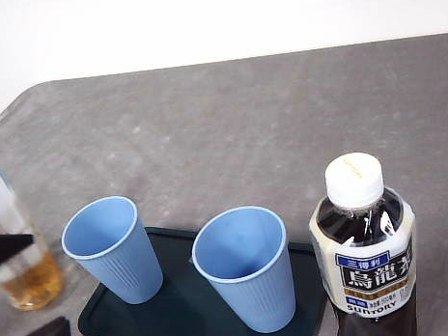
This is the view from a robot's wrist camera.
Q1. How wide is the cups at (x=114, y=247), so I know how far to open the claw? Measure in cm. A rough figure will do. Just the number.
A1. 7

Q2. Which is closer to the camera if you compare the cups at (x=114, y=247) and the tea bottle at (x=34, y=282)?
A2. cups

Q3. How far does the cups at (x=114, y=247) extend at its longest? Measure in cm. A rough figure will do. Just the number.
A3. 12

